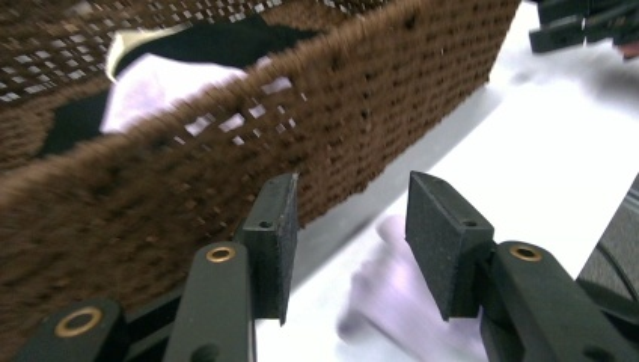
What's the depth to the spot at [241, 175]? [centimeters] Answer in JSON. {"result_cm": 13.5}
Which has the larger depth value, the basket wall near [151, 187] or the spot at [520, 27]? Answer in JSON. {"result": "spot at [520, 27]"}
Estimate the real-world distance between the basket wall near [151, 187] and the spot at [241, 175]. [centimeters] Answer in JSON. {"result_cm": 3.7}
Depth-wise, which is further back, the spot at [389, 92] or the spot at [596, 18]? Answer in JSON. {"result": "spot at [596, 18]"}
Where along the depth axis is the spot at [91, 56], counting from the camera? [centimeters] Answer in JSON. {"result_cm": 29.0}
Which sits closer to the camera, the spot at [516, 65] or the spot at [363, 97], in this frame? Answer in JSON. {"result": "spot at [363, 97]"}
